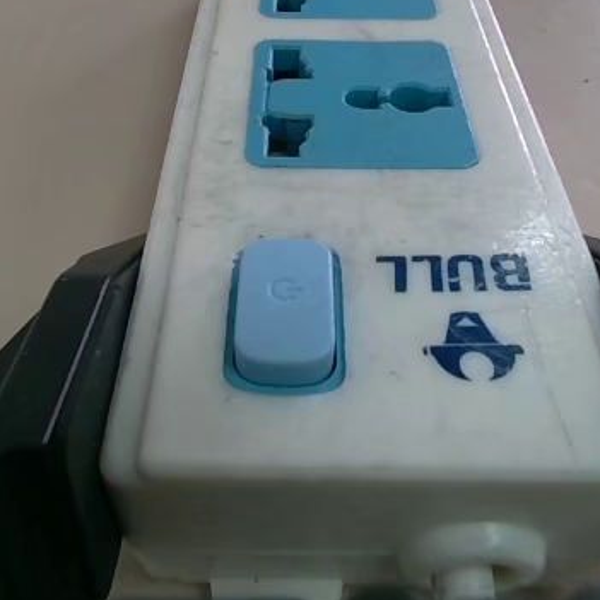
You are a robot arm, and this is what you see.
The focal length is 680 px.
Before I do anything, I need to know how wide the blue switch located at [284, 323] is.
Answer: Close to 12mm.
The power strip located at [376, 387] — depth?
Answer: The depth is 70mm.
